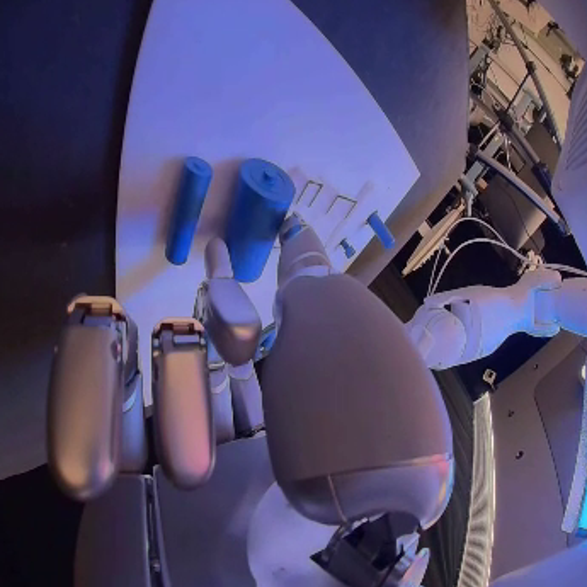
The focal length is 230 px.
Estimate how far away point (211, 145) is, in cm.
10.1
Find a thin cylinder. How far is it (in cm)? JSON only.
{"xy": [188, 208], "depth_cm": 10.4}
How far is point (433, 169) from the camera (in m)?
0.326
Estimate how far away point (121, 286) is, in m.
0.127
